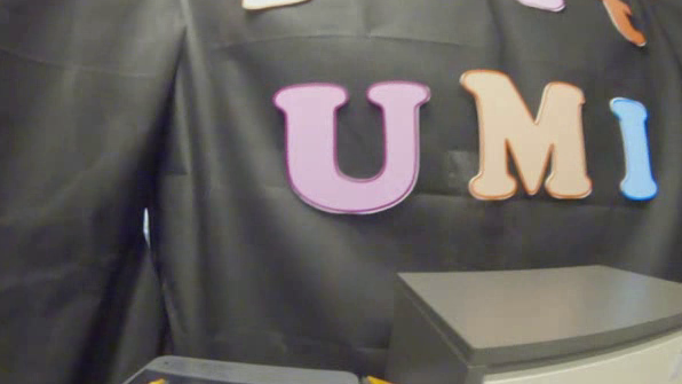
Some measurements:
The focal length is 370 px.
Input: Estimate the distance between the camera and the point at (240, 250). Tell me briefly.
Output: Somewhere near 729 mm.
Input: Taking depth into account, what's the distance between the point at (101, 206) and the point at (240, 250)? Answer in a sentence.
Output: The distance is about 304 mm.
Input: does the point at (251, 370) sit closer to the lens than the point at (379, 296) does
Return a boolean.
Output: true
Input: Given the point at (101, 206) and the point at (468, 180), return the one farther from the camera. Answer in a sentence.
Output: The point at (468, 180) is further.
